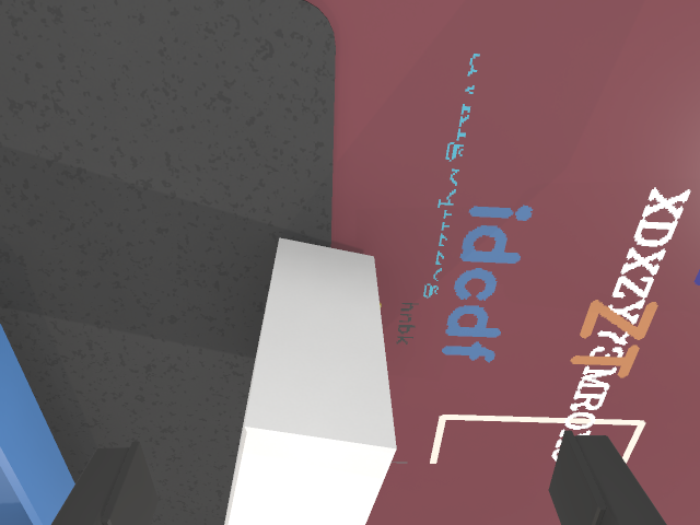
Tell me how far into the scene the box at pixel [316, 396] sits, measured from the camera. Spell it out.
Five inches.
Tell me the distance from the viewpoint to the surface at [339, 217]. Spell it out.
Eight inches.
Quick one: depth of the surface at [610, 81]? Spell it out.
Seven inches.
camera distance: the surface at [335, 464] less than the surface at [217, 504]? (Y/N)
Y.
